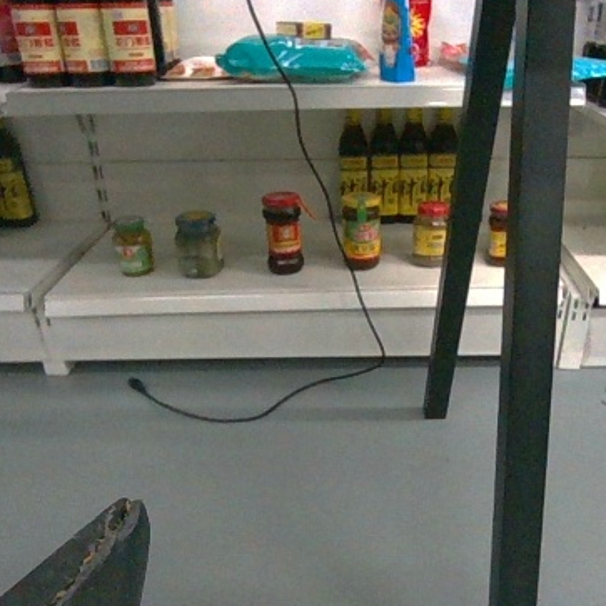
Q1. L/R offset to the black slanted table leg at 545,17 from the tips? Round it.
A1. right 10 cm

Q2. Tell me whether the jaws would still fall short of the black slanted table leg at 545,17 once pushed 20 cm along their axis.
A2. yes

